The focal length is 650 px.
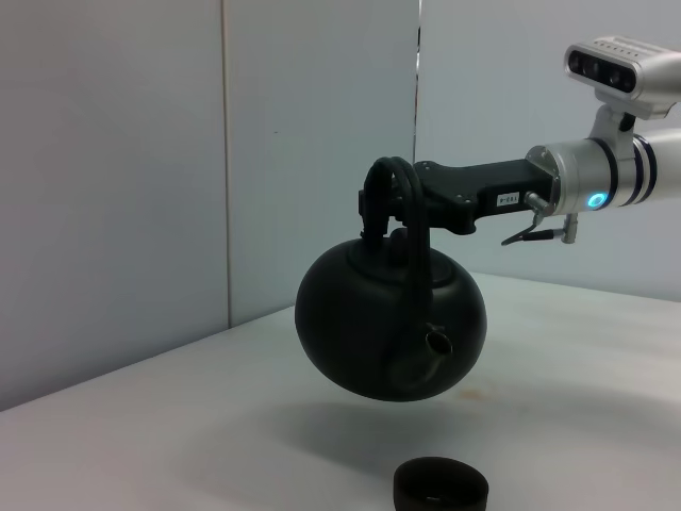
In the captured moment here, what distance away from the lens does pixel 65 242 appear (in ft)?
1.774

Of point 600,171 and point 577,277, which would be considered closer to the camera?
point 600,171

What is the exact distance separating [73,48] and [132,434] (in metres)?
0.306

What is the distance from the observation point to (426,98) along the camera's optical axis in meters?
0.974

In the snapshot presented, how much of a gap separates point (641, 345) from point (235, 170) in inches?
17.83

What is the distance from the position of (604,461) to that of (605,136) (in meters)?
0.220

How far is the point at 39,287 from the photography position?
52.8cm

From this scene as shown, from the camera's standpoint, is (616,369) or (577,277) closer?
(616,369)

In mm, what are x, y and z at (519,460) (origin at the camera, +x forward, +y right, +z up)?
(438, 125, -136)

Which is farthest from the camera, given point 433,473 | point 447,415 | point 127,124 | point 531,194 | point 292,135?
point 292,135

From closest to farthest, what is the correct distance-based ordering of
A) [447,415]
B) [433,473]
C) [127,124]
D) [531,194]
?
1. [433,473]
2. [531,194]
3. [447,415]
4. [127,124]

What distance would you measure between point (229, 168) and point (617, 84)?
15.42 inches

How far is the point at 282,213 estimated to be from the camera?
0.758m

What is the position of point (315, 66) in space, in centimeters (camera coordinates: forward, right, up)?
(77.0, -2.1, 22.7)

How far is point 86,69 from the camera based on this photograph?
1.750 feet

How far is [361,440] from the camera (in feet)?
1.520

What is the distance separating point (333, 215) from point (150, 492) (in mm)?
498

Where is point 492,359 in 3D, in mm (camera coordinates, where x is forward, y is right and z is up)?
(622, 152, -97)

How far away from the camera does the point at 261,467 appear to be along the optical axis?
42.7cm

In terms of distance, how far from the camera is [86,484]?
408 millimetres

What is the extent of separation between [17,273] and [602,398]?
0.479 m

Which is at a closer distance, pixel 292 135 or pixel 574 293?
pixel 292 135

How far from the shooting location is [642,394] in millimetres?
542
